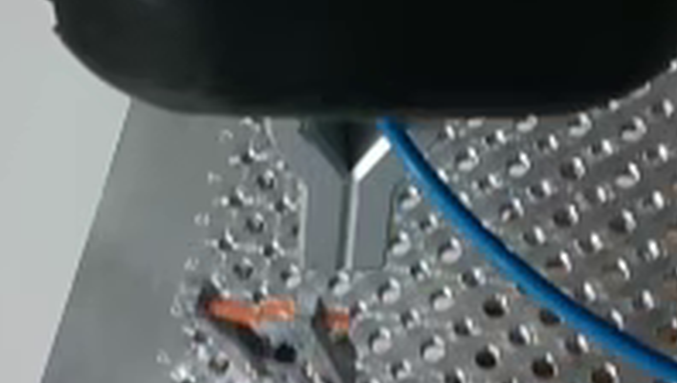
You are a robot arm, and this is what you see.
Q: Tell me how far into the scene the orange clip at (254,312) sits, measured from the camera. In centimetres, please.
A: 40.2
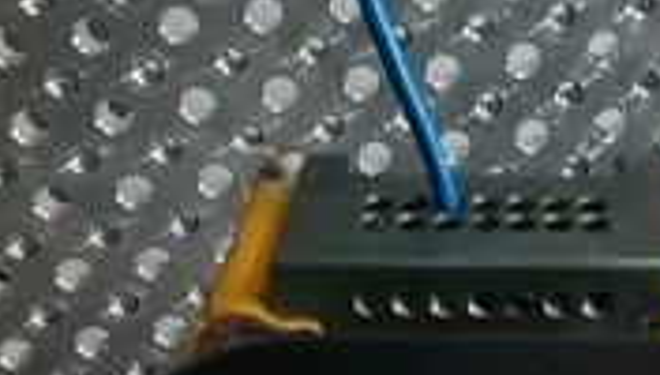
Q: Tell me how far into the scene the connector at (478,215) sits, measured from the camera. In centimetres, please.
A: 11.5
